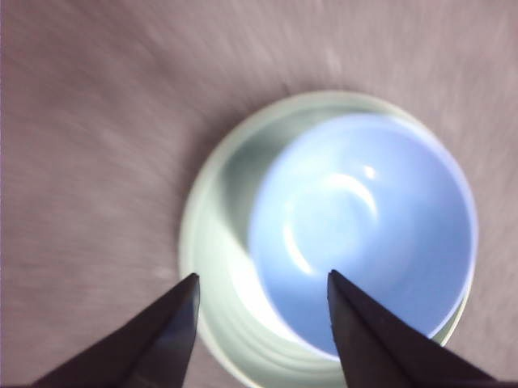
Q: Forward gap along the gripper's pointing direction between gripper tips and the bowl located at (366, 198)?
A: ~14.2 cm
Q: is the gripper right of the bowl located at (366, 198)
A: no
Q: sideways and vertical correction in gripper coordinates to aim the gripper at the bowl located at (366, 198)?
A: 7.2 cm right; 2.4 cm down
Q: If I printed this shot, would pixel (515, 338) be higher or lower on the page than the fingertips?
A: lower
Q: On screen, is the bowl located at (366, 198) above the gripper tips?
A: yes
